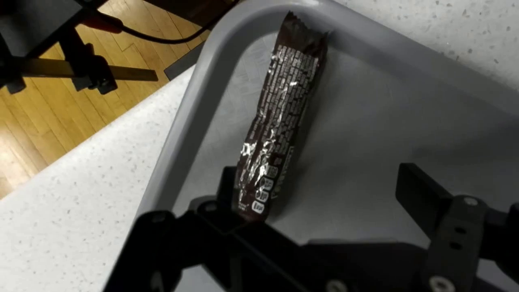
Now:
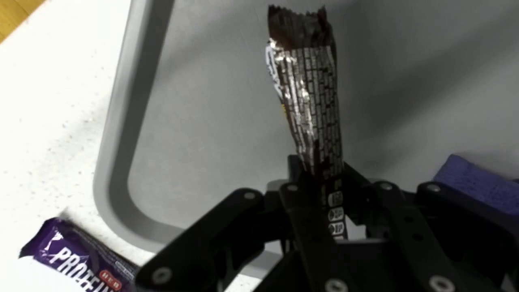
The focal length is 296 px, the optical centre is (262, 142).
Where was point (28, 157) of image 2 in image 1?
[66, 242]
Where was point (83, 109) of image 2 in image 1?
[117, 211]
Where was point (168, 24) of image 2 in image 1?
[195, 155]
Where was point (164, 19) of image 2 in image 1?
[193, 152]
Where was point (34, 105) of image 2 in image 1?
[81, 202]
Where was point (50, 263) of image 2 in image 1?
out of view
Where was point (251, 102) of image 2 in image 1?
hidden
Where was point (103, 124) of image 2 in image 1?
[130, 226]
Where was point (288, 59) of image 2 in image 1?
moved
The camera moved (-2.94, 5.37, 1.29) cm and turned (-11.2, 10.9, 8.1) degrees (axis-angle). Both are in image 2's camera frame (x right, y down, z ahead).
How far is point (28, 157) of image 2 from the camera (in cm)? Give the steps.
In image 1: (66, 242)
Lens distortion: small
Without the rotation = (66, 242) rotated by (11.2, -10.9, -8.1) degrees = (3, 224)
Parallax in y = 224 - 157 = 67 px
Pixels from centre = 224 - 142 = 82 px
Depth = (focal length * move down - pixels from centre * move ahead) / parallax = (296 * 5.37 - 82 * 1.29) / 67 = (1589.52 - 105.78) / 67 = 1483.74 / 67 = 22.1 cm
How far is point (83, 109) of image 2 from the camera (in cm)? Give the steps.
In image 1: (117, 211)
Lens distortion: small
Without the rotation = (117, 211) rotated by (11.2, -10.9, -8.1) degrees = (55, 182)
Parallax in y = 182 - 109 = 73 px
Pixels from centre = 182 - 142 = 40 px
Depth = (focal length * move down - pixels from centre * move ahead) / parallax = (296 * 5.37 - 40 * 1.29) / 73 = (1589.52 - 51.6) / 73 = 1537.92 / 73 = 21.1 cm
